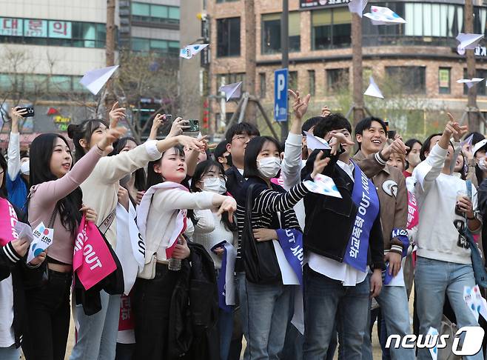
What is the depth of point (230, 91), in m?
9.633
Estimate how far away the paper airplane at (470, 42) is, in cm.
979.7
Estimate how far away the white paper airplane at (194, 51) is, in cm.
835.9
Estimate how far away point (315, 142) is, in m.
5.859
